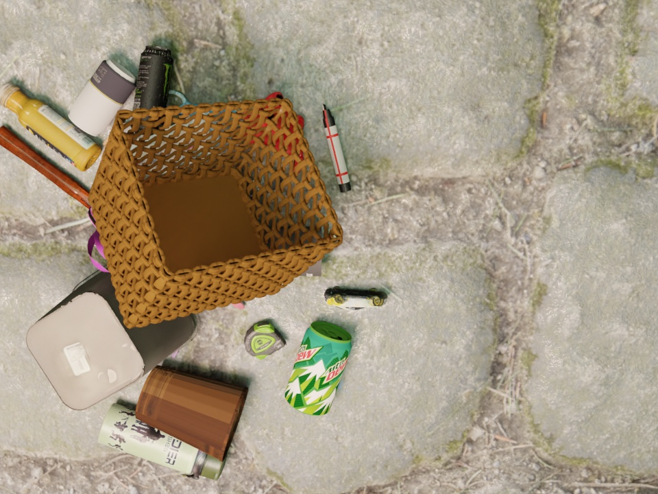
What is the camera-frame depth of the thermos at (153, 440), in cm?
115.0
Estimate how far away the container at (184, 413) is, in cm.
110.7
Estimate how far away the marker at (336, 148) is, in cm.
102.3
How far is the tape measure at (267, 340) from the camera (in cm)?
110.7
